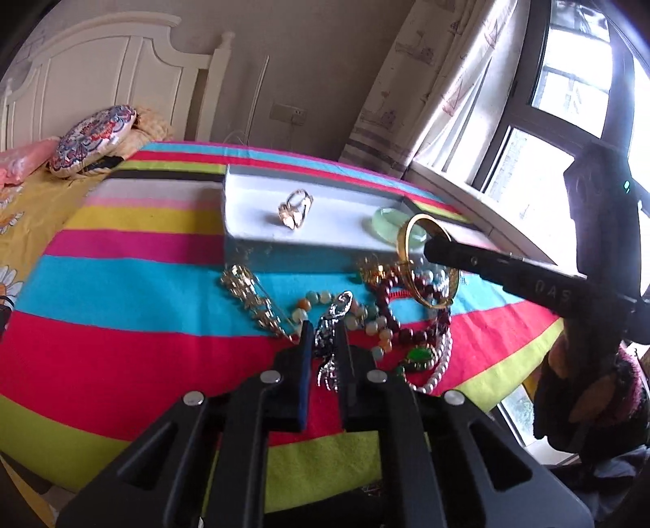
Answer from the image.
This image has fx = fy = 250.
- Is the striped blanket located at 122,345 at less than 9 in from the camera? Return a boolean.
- True
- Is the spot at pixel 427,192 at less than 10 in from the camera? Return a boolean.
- False
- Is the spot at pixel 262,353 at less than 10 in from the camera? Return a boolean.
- True
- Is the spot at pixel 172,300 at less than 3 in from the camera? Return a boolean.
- False
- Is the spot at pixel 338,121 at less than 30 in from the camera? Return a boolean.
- False
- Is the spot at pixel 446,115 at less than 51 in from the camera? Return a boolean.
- True
